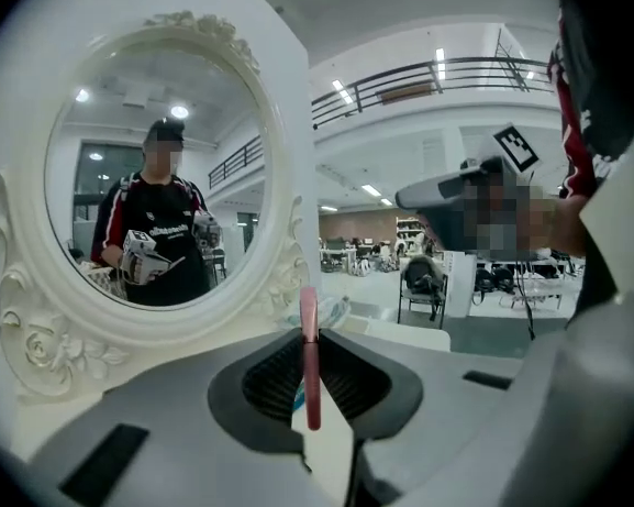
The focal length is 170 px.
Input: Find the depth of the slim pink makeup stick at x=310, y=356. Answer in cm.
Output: The slim pink makeup stick at x=310, y=356 sits about 9.9 cm away.
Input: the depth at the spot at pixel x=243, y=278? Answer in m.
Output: 0.317 m.
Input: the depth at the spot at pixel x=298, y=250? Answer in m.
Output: Around 0.456 m.
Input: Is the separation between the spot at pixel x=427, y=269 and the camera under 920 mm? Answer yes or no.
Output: No
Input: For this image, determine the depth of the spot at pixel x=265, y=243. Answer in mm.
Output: It's roughly 359 mm from the lens.
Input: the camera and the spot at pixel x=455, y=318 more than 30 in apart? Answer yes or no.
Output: Yes
